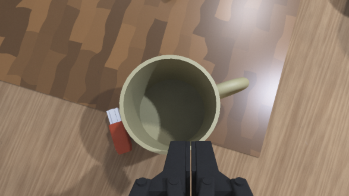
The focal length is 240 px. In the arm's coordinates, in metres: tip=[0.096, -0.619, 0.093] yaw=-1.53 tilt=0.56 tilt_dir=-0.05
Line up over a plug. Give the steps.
Plug: pixel (119, 132)
Spot straight below the gripper: (185, 144)
Error right in the image ≈ -0.068 m
Error up in the image ≈ 0.014 m
Image right, in the arm's axes = (cos(yaw), sin(yaw)) = (cos(-1.53), sin(-1.53)) = (0.041, -0.999)
Image up, in the arm's axes = (-sin(yaw), cos(yaw)) = (0.999, 0.041)
Move = error right × image right + error up × image up = -0.068 × (0.041, -0.999) + 0.014 × (0.999, 0.041) = (0.011, 0.069) m
Target = tip + move = (0.096, -0.619) + (0.011, 0.069) = (0.107, -0.550) m
Length of the move = √(0.011² + 0.069²) = 0.070 m
Lined up to begin with (within 0.02 m)? 0.070 ≥ 0.02, so no
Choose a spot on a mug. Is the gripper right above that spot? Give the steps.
Mug: pixel (172, 102)
Spot straight below the gripper: (185, 144)
Error right in the image ≈ -0.014 m
Error up in the image ≈ 0.047 m
Image right, in the arm's axes = (cos(yaw), sin(yaw)) = (cos(-1.53), sin(-1.53)) = (0.041, -0.999)
Image up, in the arm's axes = (-sin(yaw), cos(yaw)) = (0.999, 0.041)
Move = error right × image right + error up × image up = -0.014 × (0.041, -0.999) + 0.047 × (0.999, 0.041) = (0.046, 0.016) m
Target = tip + move = (0.096, -0.619) + (0.046, 0.016) = (0.142, -0.603) m
Length of the move = √(0.046² + 0.016²) = 0.049 m
Lined up (within 0.02 m)? 0.049 ≥ 0.02, so no
